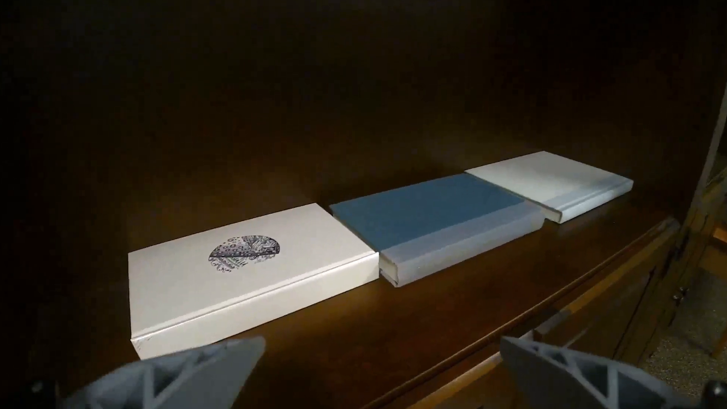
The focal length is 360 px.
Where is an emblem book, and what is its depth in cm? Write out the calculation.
Pixel: (247, 270)
Opposite edges: (130, 308), (366, 243)
Apparent size = √((366 − 130)² + (308 − 243)²) = 245 px
Real size ≈ 23.3 cm
Distance = focal length × real size / apparent size = 360 × 23.3 / 245 = 34.2 cm
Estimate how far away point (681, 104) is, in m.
0.485
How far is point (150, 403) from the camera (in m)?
0.067
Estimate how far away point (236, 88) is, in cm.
37.0
